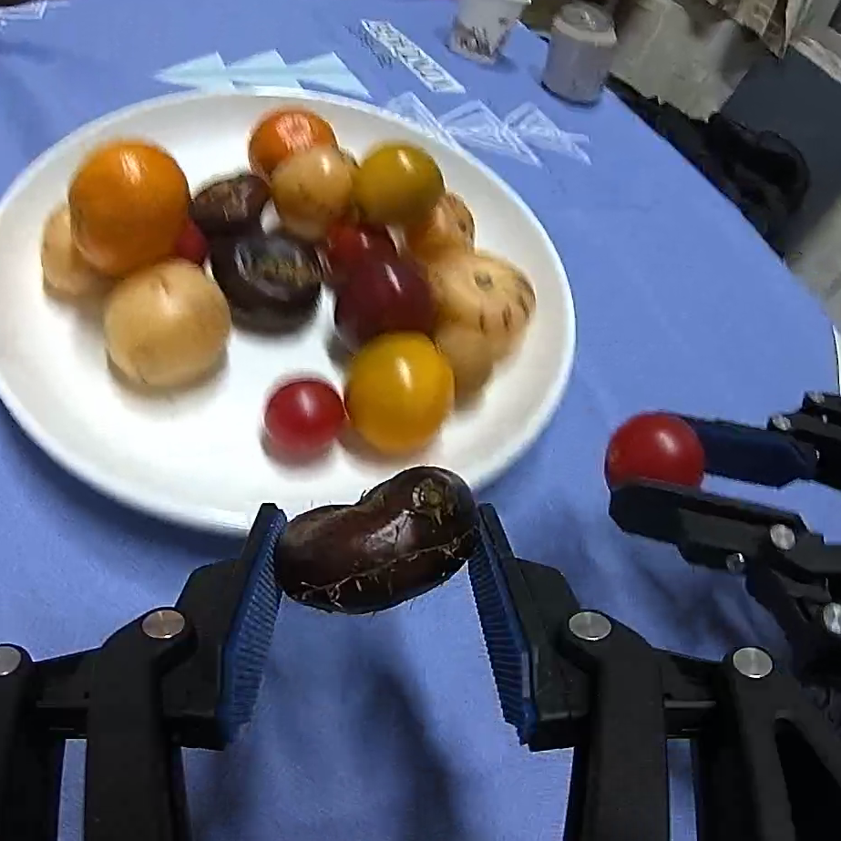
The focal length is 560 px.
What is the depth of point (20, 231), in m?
0.20
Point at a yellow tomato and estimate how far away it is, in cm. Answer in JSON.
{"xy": [399, 384], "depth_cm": 17.9}
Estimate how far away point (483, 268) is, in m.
0.23
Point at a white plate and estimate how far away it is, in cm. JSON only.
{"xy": [186, 457], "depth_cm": 18.0}
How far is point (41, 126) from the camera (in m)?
0.30
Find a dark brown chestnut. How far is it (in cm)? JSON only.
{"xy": [388, 548], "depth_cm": 9.1}
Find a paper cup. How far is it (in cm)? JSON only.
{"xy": [490, 5], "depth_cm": 44.6}
